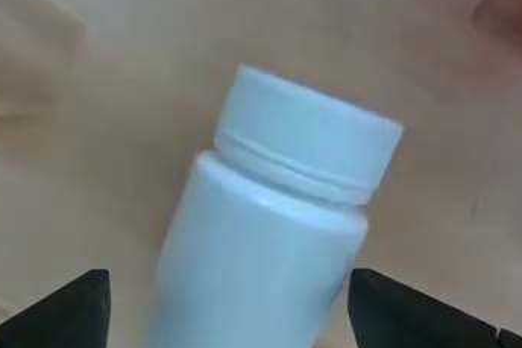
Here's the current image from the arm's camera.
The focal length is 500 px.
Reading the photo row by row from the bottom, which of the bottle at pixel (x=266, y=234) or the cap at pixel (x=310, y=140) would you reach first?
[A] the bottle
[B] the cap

A

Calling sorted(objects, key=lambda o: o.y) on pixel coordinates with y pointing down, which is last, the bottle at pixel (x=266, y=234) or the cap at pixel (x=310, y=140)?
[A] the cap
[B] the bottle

B

